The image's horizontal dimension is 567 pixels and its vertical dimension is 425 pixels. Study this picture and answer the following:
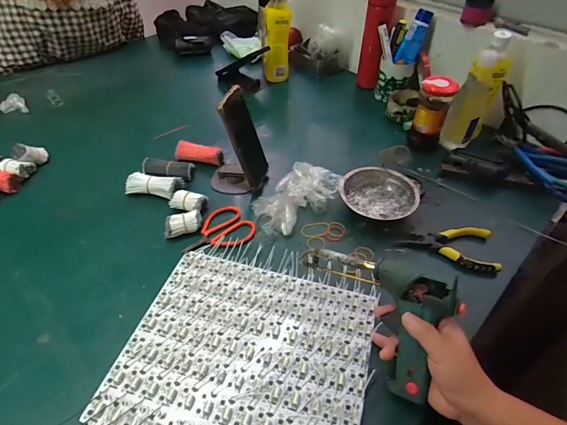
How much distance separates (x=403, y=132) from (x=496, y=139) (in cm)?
16.9

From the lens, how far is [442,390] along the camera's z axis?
34.6cm

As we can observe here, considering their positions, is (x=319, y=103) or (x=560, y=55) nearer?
(x=560, y=55)

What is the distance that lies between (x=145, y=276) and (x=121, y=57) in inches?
30.61

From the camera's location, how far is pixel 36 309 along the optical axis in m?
0.464

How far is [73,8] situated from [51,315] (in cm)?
76.5

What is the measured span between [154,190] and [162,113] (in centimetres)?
29.3

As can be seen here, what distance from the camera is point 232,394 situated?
396mm

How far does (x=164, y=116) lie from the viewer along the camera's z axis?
2.665 feet

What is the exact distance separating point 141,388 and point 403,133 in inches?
24.97

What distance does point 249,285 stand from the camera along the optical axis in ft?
1.622

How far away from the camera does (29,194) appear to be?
0.614m

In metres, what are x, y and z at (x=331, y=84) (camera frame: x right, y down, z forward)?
(0.120, -0.322, 0.888)

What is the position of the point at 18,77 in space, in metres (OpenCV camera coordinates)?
(-0.680, -0.347, 0.921)

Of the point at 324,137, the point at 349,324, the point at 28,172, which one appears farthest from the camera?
the point at 324,137

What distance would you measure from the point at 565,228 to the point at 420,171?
0.278 meters

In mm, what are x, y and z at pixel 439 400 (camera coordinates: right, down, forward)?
(161, 193, 360)

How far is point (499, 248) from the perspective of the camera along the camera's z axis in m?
0.526

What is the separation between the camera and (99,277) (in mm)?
499

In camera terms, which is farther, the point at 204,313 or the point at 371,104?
the point at 371,104

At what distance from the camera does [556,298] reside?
0.705 meters

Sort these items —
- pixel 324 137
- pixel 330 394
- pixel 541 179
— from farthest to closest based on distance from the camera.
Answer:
pixel 324 137 → pixel 541 179 → pixel 330 394

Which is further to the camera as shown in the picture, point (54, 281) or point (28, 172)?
point (28, 172)
